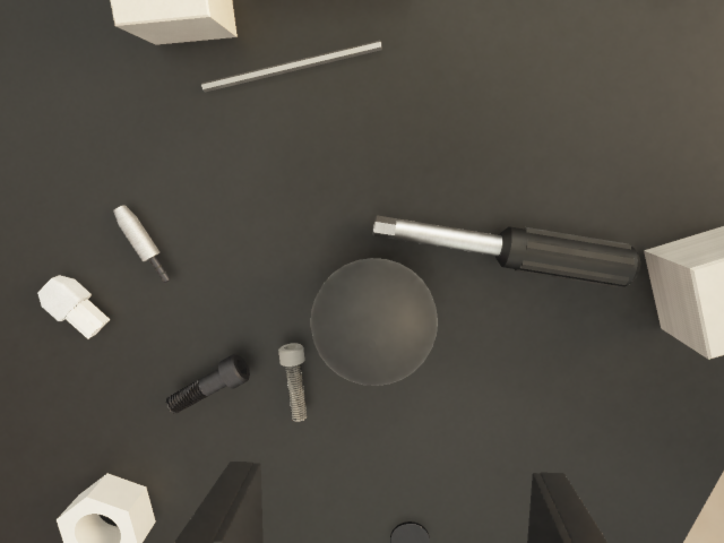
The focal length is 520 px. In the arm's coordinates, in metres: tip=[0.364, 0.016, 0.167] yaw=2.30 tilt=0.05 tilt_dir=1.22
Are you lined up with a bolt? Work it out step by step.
Bolt: pixel (294, 378)
Going straight down, the gripper lands at: (392, 357)
Offset right in the image ≈ -0.049 m
Offset up in the image ≈ -0.030 m
Image right, in the arm's axes = (cos(yaw), sin(yaw)) = (cos(2.30), sin(2.30)) = (-0.666, 0.746)
Image up, in the arm's axes = (-sin(yaw), cos(yaw)) = (-0.746, -0.666)
Move = offset right · image right + offset up · image up = -0.049 · (-0.666, 0.746) + (-0.030) · (-0.746, -0.666) = (0.055, -0.017) m
Goal = tip + move = (0.364, 0.016) + (0.055, -0.017) = (0.419, -0.001) m
Distance to move = √(0.055² + (-0.017)²) = 0.058 m
Lined up (within 0.02 m)? 0.058 ≥ 0.02, so no
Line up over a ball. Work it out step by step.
Ball: pixel (373, 321)
Going straight down, the gripper lands at: (392, 357)
Offset right in the image ≈ -0.008 m
Offset up in the image ≈ 0.015 m
Image right, in the arm's axes = (cos(yaw), sin(yaw)) = (cos(2.30), sin(2.30)) = (-0.666, 0.746)
Image up, in the arm's axes = (-sin(yaw), cos(yaw)) = (-0.746, -0.666)
Move = offset right · image right + offset up · image up = -0.008 · (-0.666, 0.746) + 0.015 · (-0.746, -0.666) = (-0.006, -0.016) m
Goal = tip + move = (0.364, 0.016) + (-0.006, -0.016) = (0.358, 0.000) m
Distance to move = √((-0.006)² + (-0.016)²) = 0.017 m
Lined up already (within 0.02 m)? 0.017 < 0.02, so yes
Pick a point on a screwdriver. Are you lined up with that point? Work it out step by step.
Screwdriver: pixel (528, 250)
Going straight down, the gripper lands at: (392, 357)
Offset right in the image ≈ 0.061 m
Offset up in the image ≈ 0.038 m
Image right, in the arm's axes = (cos(yaw), sin(yaw)) = (cos(2.30), sin(2.30)) = (-0.666, 0.746)
Image up, in the arm's axes = (-sin(yaw), cos(yaw)) = (-0.746, -0.666)
Move = offset right · image right + offset up · image up = 0.061 · (-0.666, 0.746) + 0.038 · (-0.746, -0.666) = (-0.069, 0.020) m
Goal = tip + move = (0.364, 0.016) + (-0.069, 0.020) = (0.295, 0.036) m
Distance to move = √((-0.069)² + 0.020²) = 0.072 m
Lined up (within 0.02 m)? 0.072 ≥ 0.02, so no
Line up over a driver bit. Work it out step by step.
Driver bit: pixel (292, 66)
Going straight down, the gripper lands at: (392, 357)
Offset right in the image ≈ -0.046 m
Offset up in the image ≈ 0.118 m
Image right, in the arm's axes = (cos(yaw), sin(yaw)) = (cos(2.30), sin(2.30)) = (-0.666, 0.746)
Image up, in the arm's axes = (-sin(yaw), cos(yaw)) = (-0.746, -0.666)
Move = offset right · image right + offset up · image up = -0.046 · (-0.666, 0.746) + 0.118 · (-0.746, -0.666) = (-0.057, -0.113) m
Goal = tip + move = (0.364, 0.016) + (-0.057, -0.113) = (0.307, -0.097) m
Distance to move = √((-0.057)² + (-0.113)²) = 0.127 m
Lined up already (within 0.02 m)? 0.127 ≥ 0.02, so no
